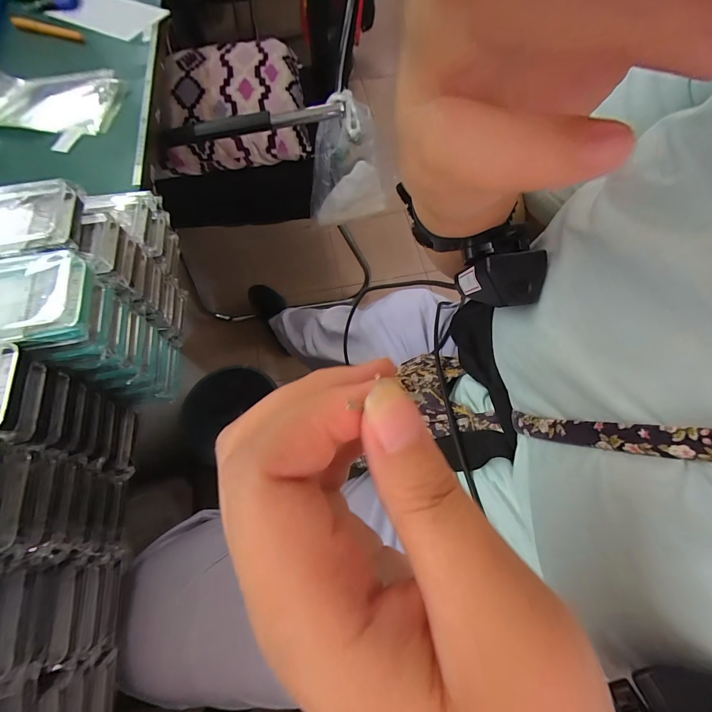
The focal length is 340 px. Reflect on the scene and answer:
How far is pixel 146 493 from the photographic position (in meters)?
0.658

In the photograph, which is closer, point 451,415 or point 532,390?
point 532,390

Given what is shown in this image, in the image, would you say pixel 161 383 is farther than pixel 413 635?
Yes

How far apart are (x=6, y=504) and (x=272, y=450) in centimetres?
23.0

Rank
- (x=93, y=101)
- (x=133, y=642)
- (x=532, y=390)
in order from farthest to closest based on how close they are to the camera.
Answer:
1. (x=93, y=101)
2. (x=133, y=642)
3. (x=532, y=390)

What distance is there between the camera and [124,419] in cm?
32.0

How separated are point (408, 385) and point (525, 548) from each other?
155 millimetres

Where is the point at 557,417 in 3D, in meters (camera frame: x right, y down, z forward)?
(0.116, 0.035, 0.194)

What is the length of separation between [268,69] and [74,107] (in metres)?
0.338

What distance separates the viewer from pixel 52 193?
0.260 meters

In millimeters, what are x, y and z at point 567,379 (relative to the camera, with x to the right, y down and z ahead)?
(113, 13, 179)

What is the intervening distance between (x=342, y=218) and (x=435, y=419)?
605 mm

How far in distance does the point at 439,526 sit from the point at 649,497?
127 mm

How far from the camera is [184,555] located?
0.349m

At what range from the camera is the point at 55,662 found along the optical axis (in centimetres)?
21.4

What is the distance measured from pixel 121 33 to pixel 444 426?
2.974 feet

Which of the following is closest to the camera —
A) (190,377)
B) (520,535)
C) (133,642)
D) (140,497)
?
(520,535)

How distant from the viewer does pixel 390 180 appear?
724mm

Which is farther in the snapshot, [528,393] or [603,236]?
[528,393]

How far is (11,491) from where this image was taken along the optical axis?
202 mm

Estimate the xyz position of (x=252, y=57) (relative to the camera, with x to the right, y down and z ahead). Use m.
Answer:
(-0.199, -0.575, 0.652)

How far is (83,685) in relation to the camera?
231 mm

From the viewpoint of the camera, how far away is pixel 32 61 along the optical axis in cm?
64.7
